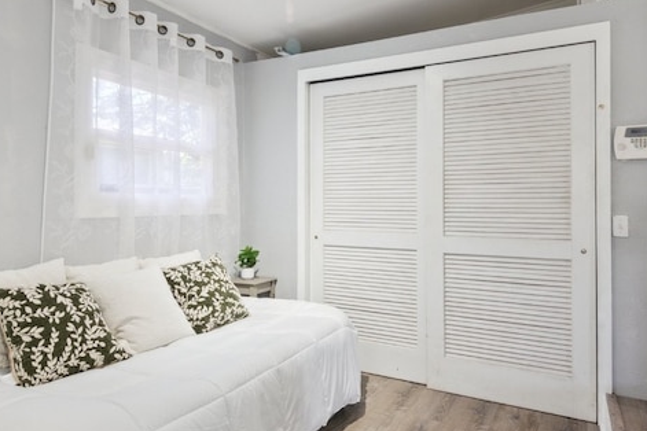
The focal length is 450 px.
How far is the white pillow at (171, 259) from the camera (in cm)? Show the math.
Edges: (139, 266), (201, 255)
Real span ≈ 38.1 cm
Span in the image = √((201 - 139)² + (266 - 255)²) = 63 px
Depth = focal length × real span / span in the image = 450 × 38.1 / 63 = 272.1 cm
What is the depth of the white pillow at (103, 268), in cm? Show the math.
Edges: (66, 275), (140, 266)
Real span ≈ 40.5 cm
Span in the image = √((140 - 66)² + (275 - 266)²) = 75 px
Depth = focal length × real span / span in the image = 450 × 40.5 / 75 = 243.0 cm
